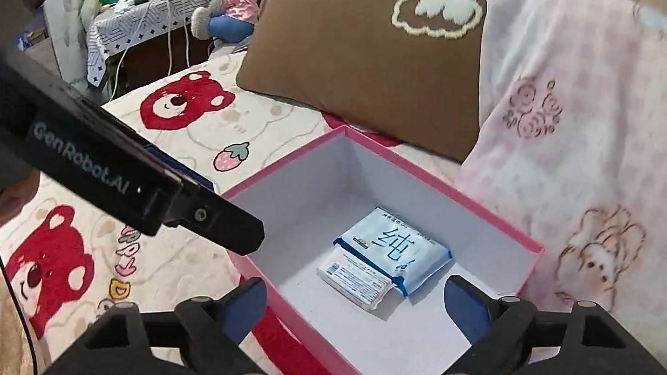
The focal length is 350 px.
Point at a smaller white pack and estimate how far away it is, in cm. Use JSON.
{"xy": [354, 277], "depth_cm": 38.0}
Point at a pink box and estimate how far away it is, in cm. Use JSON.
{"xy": [531, 254], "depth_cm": 30.6}
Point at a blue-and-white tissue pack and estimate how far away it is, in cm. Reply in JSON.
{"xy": [394, 249], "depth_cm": 40.7}
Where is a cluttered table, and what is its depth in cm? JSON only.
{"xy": [137, 11], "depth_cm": 94.3}
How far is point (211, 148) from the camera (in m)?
0.589
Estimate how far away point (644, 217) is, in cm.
26.9
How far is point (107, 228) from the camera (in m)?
0.440
